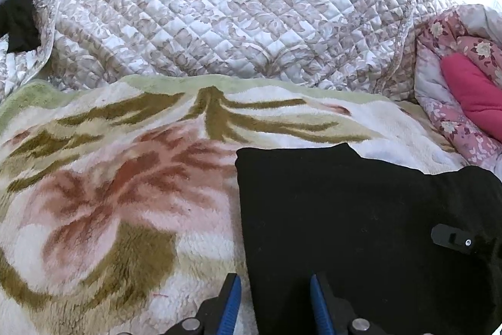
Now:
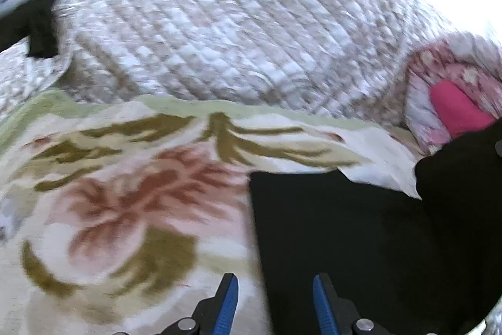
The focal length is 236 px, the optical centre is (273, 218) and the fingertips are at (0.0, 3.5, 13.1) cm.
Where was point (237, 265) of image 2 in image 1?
[222, 265]
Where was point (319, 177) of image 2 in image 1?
[322, 152]
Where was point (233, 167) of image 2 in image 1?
[224, 145]
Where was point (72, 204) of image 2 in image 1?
[45, 202]
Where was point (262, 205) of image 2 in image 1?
[248, 187]
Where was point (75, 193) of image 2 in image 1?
[50, 189]
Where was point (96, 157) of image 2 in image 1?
[73, 146]
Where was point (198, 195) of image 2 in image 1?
[181, 180]
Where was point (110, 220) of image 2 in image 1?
[85, 216]
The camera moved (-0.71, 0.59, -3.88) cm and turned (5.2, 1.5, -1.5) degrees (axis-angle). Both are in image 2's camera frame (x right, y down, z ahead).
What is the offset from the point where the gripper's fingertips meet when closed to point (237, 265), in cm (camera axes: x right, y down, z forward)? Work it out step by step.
Same point in image 1: (222, 265)
Lens distortion: small
With the camera's turn undone = (222, 265) rotated by (-5.2, -1.5, 1.5) degrees = (213, 287)
Parallax in x = 213 - 237 = -24 px
Pixels from centre = 213 - 273 = -60 px
Depth = (focal length * move right - pixels from centre * move ahead) / parallax = (236 * (-0.71) - (-60) * (-3.88)) / (-24) = (-167.56 - 232.8) / (-24) = -400.36 / (-24) = 16.7 cm
Right of the camera = (x - centre x) * depth / focal length = (237 - 273) * 16.7 / 236 = -2.5 cm
Down from the camera = (y - centre y) * depth / focal length = (265 - 218) * 16.7 / 236 = 3.3 cm
Offset = (right, down, depth) - fingertips = (-2.5, 3.3, 16.7) - (0.0, 3.5, 13.1) = (-2.5, -0.2, 3.6) cm
Would the fingertips close on that exact spot? no
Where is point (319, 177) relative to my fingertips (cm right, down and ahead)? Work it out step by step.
Same point in image 1: (322, 152)
Lens distortion: small
With the camera's turn undone = (322, 152) rotated by (-5.2, -1.5, 1.5) degrees = (316, 176)
Parallax in x = 316 - 319 = -3 px, too small to triangulate
Estimated depth ~ 26.1 cm
Right of the camera = (x - centre x) * depth / focal length = (319 - 273) * 26.1 / 236 = 5.1 cm
Down from the camera = (y - centre y) * depth / focal length = (177 - 218) * 26.1 / 236 = -4.5 cm
Offset = (right, down, depth) - fingertips = (5.1, -4.5, 26.1) - (0.0, 3.5, 13.1) = (5.1, -8.0, 13.0) cm
Would the fingertips close on that exact spot? no
